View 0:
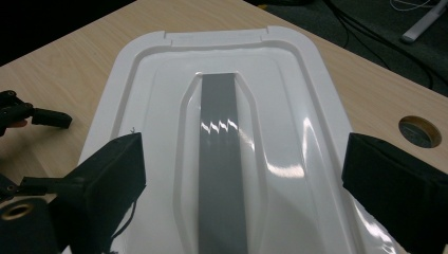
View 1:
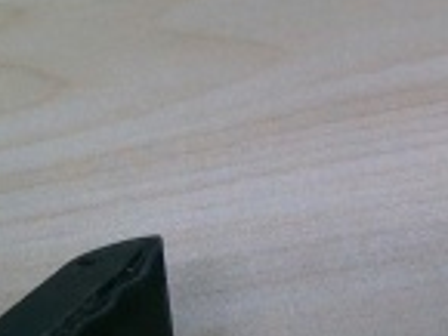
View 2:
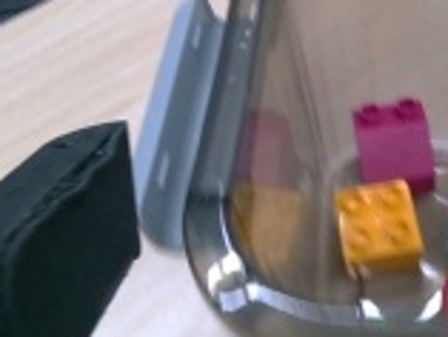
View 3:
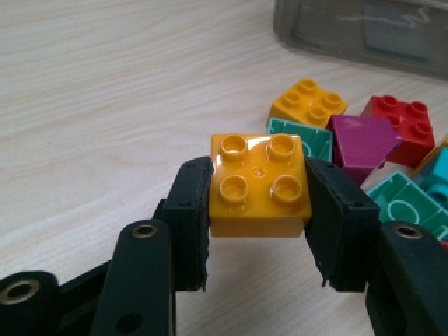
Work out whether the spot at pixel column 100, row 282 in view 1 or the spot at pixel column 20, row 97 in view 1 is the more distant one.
The spot at pixel column 20, row 97 in view 1
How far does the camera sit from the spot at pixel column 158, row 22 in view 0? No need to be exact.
About 44 cm
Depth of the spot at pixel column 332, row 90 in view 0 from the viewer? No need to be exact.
About 18 cm
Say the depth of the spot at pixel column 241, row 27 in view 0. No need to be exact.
About 42 cm
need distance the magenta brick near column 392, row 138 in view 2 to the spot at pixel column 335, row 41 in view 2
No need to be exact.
About 5 cm
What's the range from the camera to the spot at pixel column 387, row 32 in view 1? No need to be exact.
About 14 cm
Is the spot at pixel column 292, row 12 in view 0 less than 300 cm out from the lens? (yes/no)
Yes
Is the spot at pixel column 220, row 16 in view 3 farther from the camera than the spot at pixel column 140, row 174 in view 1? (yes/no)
Yes
